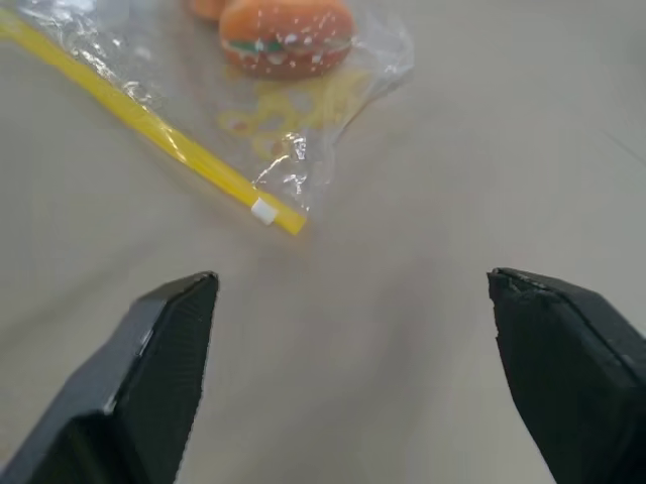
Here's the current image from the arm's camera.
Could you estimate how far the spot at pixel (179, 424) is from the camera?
Around 71 millimeters.
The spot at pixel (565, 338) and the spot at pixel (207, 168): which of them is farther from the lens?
The spot at pixel (207, 168).
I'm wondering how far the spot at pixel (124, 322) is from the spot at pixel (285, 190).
Around 134 millimeters.
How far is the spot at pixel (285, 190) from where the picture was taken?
Around 197 millimeters.
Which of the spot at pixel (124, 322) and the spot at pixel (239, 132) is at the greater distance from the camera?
The spot at pixel (239, 132).
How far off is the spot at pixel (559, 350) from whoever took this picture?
Around 69 millimeters.
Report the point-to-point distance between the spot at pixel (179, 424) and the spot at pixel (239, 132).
Around 165 millimeters.
